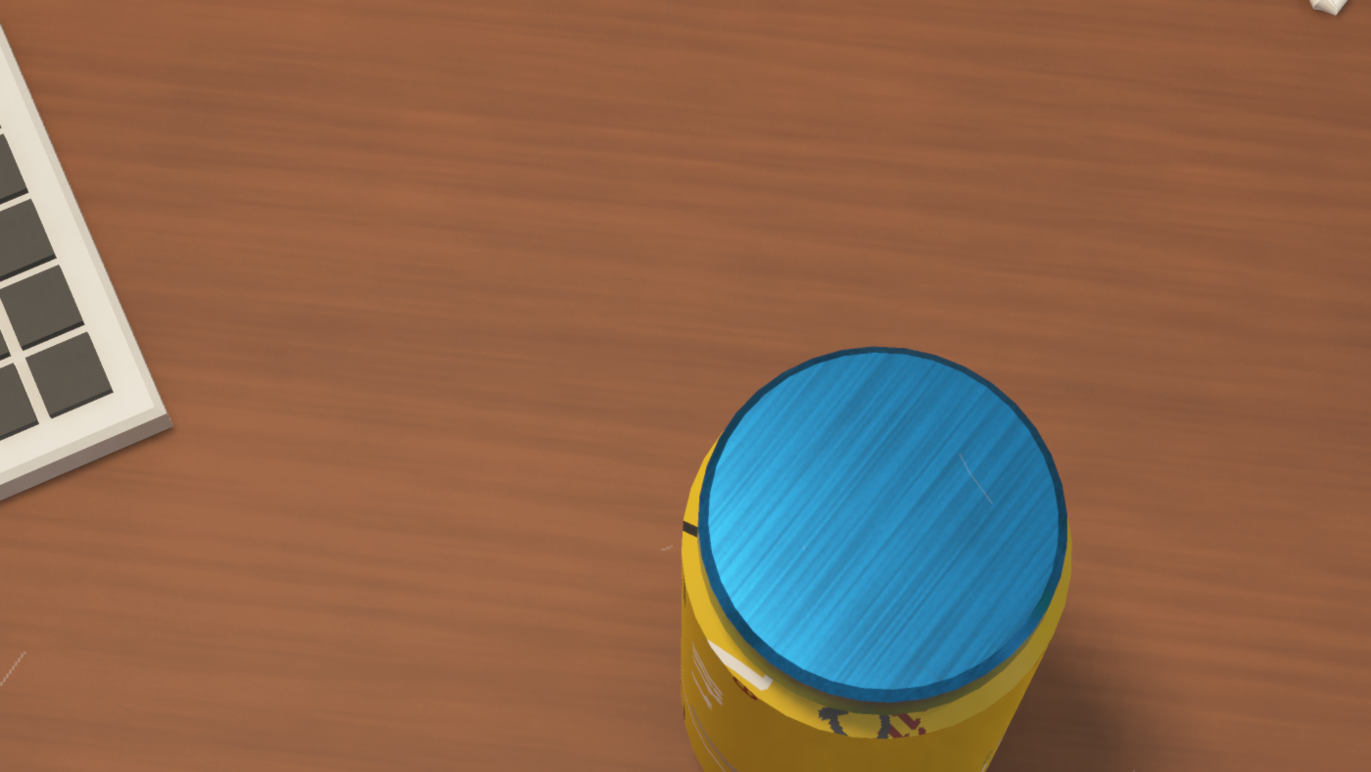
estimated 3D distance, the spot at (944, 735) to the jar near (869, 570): 4.1 centimetres
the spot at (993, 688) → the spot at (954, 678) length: 2.0 centimetres
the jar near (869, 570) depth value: 55.6 centimetres
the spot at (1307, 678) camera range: 70.3 centimetres
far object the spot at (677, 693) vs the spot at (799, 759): The spot at (677, 693)
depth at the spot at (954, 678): 54.9 centimetres
